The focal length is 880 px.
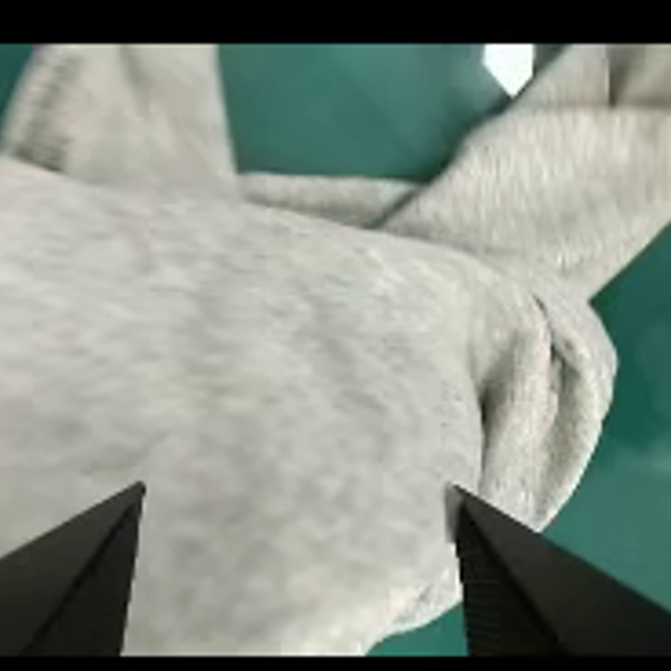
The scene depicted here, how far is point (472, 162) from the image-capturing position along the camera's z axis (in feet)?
0.97

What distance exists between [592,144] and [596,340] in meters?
0.07

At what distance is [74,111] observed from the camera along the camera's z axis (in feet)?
0.82

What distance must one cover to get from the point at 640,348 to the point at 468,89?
4.48 inches

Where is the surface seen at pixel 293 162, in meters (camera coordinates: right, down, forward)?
(-0.013, -0.055, 0.278)

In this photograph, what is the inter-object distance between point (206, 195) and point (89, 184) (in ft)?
0.12

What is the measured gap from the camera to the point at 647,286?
1.077ft

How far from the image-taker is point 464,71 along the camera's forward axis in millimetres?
301

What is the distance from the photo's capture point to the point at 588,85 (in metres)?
0.32

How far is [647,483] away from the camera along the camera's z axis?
328 millimetres

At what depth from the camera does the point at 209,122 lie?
0.874ft

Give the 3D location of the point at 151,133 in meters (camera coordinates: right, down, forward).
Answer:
(-0.055, -0.060, 0.261)

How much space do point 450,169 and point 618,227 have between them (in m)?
0.07

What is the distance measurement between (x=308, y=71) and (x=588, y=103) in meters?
0.10

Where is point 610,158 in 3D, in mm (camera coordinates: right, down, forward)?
(96, -62, 313)

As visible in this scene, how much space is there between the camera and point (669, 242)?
1.088ft

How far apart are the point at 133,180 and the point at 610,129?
0.17 metres

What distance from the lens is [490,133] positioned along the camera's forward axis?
300 mm
